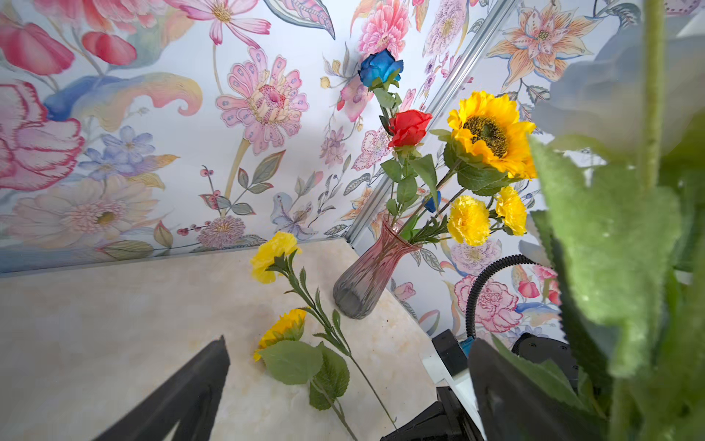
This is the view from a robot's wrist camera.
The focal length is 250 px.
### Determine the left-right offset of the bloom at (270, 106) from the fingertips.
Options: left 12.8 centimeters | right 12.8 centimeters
left 12.8 centimeters

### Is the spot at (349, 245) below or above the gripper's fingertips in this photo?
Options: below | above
above

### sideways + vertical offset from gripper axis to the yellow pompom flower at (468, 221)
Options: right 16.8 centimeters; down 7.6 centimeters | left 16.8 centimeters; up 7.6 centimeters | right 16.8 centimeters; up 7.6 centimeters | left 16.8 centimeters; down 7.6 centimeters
right 16.8 centimeters; down 7.6 centimeters

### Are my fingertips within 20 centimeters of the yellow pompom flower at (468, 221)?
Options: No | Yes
No

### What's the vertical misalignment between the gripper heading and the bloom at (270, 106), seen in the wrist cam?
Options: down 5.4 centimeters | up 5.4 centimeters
up 5.4 centimeters

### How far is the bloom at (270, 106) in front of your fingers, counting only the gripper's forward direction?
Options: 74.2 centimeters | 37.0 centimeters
37.0 centimeters

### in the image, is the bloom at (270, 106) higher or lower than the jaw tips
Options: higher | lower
higher

